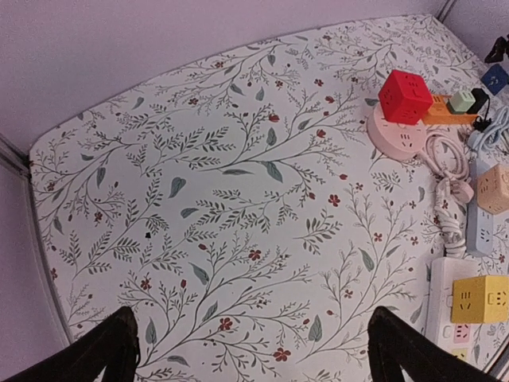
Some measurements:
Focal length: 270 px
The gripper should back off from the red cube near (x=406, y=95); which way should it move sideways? Left
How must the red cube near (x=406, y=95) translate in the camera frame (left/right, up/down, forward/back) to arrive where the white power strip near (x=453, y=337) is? Right: 5.4cm, then down: 32.6cm, then back: 6.9cm
